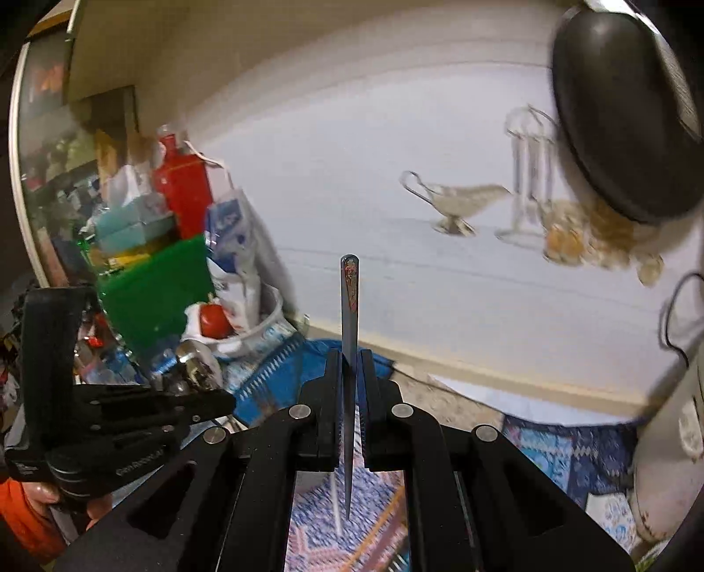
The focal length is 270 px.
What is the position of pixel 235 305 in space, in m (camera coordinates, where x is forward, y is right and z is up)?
(0.445, -0.189, -0.024)

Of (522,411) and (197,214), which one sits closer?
(522,411)

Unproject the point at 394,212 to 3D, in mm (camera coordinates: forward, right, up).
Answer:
(352, 68, 106)

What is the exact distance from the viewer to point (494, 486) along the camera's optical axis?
4.6 centimetres

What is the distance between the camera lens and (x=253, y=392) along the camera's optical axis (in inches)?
18.34

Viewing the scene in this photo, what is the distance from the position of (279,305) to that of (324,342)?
0.12 meters

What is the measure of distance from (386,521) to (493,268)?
1.144 feet

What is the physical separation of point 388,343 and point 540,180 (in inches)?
14.14

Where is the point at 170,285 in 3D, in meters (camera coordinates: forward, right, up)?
(0.500, -0.376, 0.012)

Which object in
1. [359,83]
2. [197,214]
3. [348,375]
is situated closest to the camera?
[348,375]

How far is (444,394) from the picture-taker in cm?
40.4

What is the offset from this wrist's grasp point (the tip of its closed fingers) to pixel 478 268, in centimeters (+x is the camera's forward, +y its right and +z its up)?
(19.4, 17.3, 6.6)

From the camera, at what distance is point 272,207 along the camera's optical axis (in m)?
0.47

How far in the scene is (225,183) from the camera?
51.3 cm

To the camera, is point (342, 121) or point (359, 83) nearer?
point (359, 83)

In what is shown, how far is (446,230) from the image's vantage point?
1.061 ft

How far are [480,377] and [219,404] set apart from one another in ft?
1.24

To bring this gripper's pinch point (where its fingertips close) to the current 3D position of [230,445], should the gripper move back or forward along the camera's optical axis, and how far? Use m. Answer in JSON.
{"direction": "back", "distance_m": 0.066}

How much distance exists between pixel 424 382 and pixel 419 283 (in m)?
0.16

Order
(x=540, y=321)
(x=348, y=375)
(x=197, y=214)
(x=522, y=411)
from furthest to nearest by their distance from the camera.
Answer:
(x=197, y=214) → (x=522, y=411) → (x=540, y=321) → (x=348, y=375)

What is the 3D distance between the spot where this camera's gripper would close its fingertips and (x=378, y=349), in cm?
36.0

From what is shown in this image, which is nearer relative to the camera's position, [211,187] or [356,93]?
[356,93]

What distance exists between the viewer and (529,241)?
265mm

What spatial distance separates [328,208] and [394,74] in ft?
0.74

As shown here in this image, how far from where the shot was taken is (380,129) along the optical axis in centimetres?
29.9

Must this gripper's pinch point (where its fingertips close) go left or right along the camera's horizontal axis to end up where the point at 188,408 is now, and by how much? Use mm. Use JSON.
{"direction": "left", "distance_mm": 105}

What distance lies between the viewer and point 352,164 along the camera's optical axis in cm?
34.8
